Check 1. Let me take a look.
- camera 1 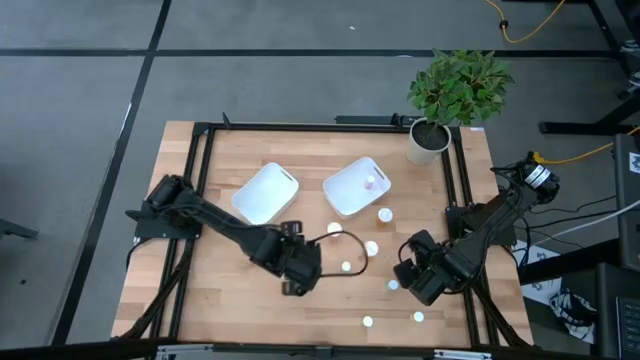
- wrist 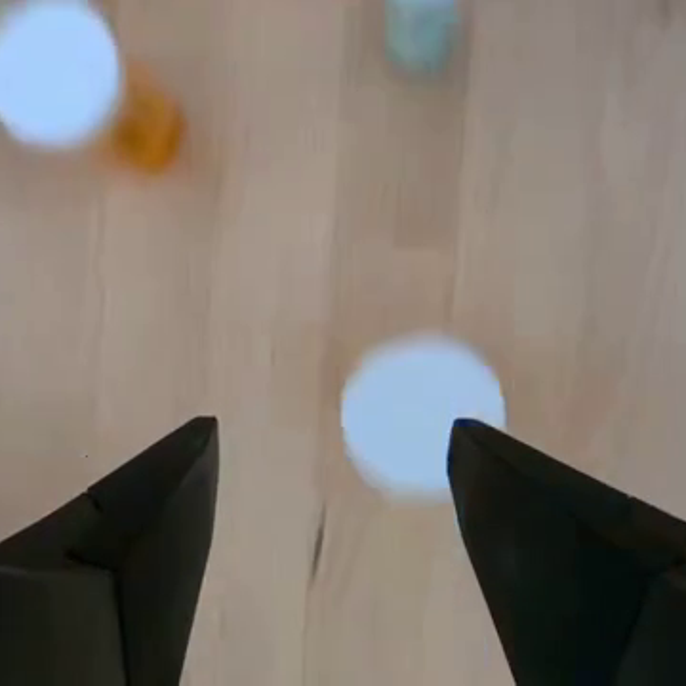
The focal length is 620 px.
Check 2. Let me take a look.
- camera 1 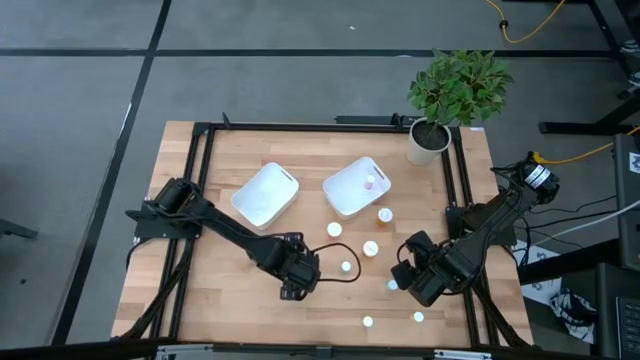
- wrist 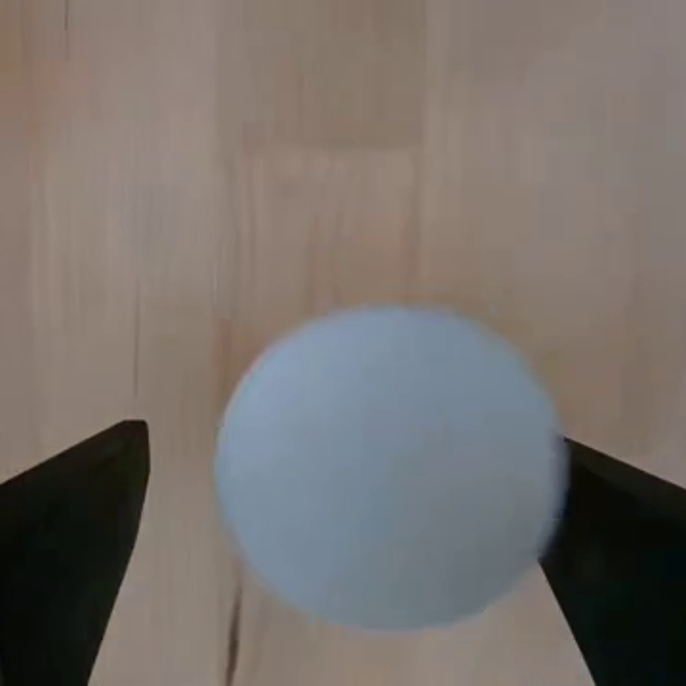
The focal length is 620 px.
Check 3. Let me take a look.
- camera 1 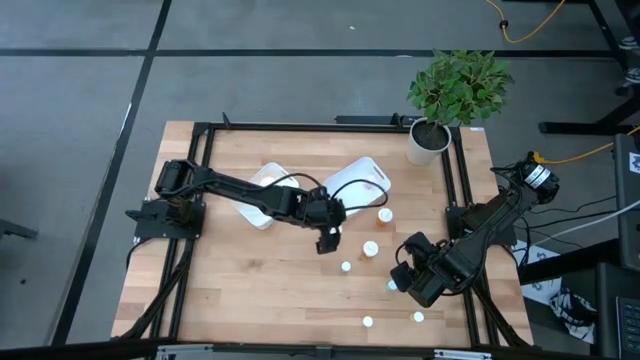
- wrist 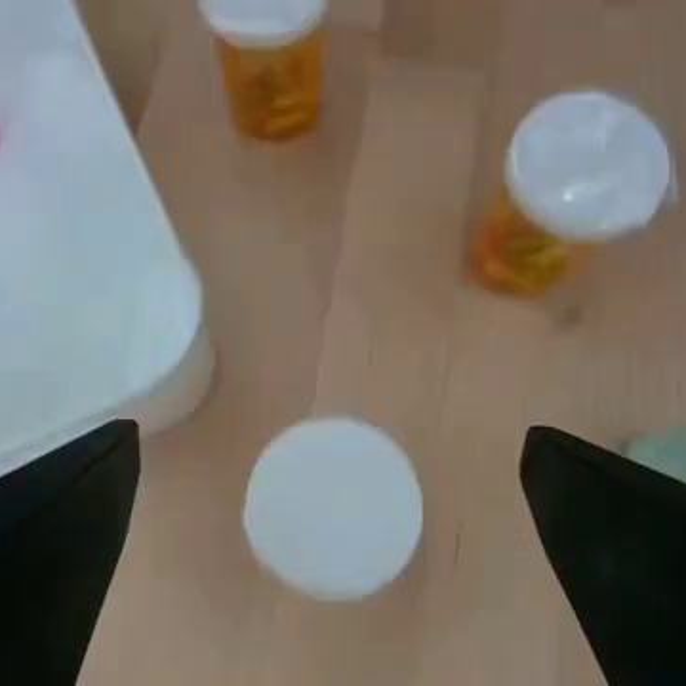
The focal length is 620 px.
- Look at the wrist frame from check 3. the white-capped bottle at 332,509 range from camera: 6.1 inches
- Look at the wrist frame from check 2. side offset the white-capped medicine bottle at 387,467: 0.2 inches to the right
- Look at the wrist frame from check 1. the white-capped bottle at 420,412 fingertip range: 2.8 inches
